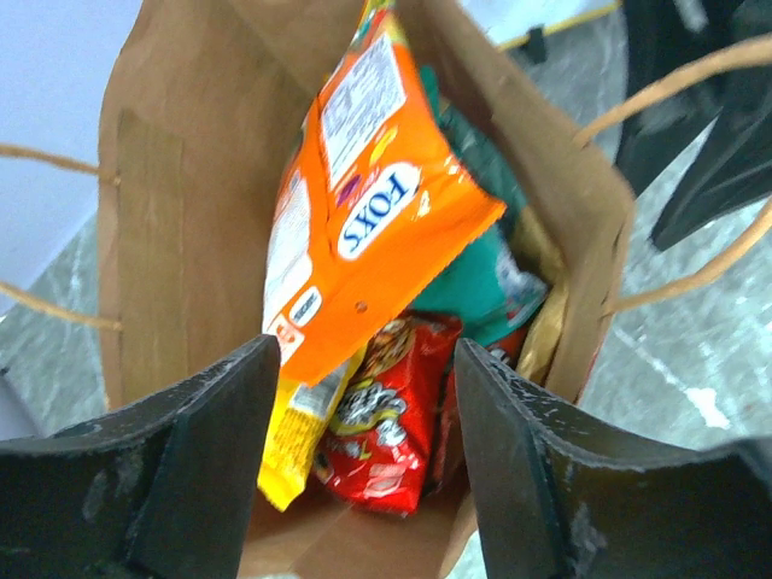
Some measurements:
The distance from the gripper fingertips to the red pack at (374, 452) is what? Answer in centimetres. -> 13.5
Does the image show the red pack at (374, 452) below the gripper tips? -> yes
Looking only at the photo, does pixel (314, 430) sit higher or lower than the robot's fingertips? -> lower
